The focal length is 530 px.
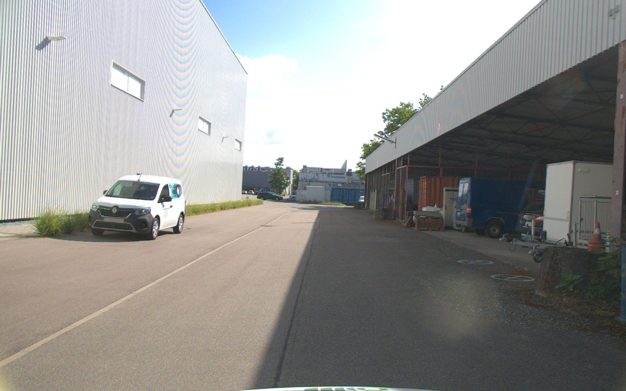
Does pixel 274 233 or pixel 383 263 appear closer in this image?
pixel 383 263

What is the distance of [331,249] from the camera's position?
49.0 ft

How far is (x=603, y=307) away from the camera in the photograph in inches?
287

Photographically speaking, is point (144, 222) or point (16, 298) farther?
point (144, 222)

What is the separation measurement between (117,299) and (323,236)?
464 inches

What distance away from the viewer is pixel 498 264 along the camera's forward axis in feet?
39.7

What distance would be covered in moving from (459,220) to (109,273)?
15.7 meters

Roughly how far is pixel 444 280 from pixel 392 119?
64.5 metres

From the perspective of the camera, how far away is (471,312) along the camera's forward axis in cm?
700

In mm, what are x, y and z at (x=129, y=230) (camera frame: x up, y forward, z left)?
(-1005, 14515, 5203)

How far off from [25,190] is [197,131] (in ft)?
74.1

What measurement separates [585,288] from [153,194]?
13239 mm

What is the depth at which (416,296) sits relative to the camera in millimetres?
8144

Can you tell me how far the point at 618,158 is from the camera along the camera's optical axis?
8.32 meters

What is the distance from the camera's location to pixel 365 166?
6053 cm

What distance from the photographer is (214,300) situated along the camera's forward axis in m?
7.55

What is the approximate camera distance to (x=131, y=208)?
14.7 meters

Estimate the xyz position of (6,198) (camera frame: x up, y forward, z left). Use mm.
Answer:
(-169, 16053, 9502)

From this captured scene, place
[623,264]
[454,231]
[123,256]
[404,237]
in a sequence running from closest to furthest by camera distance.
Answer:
[623,264] → [123,256] → [404,237] → [454,231]

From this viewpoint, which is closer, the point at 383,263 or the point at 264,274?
the point at 264,274

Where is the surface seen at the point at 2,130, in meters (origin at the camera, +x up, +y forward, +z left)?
(1.77, 15.71, 9.42)

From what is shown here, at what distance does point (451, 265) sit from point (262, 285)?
16.6 feet

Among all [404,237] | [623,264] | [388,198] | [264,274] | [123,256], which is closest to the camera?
[623,264]
